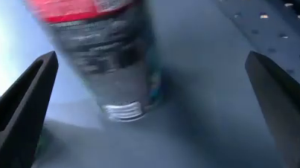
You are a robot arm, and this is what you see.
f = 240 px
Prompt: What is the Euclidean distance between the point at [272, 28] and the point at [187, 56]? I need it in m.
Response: 0.081 m

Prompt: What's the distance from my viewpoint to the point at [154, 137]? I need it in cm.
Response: 22.5 cm

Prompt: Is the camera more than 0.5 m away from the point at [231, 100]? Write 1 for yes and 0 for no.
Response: 0

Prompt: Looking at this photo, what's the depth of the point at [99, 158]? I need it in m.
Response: 0.221 m

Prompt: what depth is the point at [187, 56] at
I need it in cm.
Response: 25.7 cm

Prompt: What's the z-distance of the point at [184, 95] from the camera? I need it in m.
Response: 0.240 m

